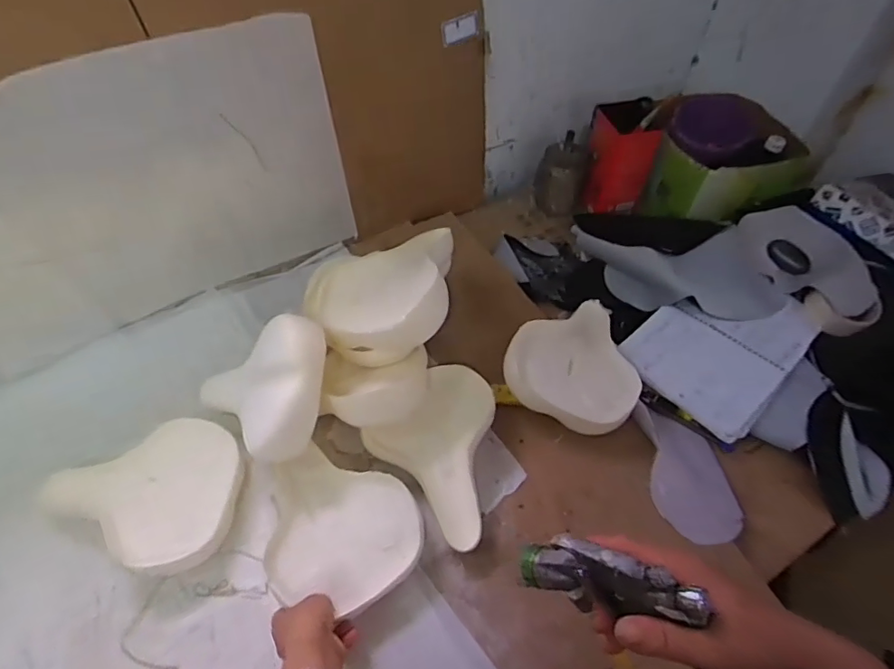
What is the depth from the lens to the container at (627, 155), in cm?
104.7
